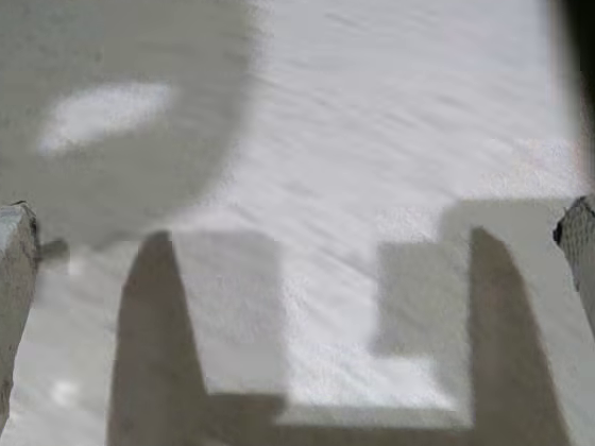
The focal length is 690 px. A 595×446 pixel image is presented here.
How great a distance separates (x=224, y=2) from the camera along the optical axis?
20.9 cm

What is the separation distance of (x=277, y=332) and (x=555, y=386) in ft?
0.203

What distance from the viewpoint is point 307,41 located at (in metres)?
0.199

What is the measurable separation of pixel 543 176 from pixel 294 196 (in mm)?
60

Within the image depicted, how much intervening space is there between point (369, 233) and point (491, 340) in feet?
0.125

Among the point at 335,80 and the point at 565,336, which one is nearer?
the point at 565,336

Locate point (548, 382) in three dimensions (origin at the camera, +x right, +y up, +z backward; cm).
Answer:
(5.4, -3.5, -15.1)

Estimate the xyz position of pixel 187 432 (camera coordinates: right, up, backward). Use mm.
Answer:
(-25, -48, -155)

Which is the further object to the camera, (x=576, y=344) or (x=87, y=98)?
(x=87, y=98)

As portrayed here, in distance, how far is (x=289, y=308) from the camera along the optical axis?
0.543 feet

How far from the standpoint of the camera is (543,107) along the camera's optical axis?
18.1 centimetres

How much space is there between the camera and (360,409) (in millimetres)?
154

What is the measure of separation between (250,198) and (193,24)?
0.062 m

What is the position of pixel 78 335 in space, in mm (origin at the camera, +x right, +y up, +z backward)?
(-55, -28, -168)

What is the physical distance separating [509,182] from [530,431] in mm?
60

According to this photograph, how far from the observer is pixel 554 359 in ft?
0.504

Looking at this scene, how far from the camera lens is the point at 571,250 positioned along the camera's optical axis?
0.127 metres

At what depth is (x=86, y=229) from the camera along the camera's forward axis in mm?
180

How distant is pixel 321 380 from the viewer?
0.515ft

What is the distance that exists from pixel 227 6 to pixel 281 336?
0.338 feet
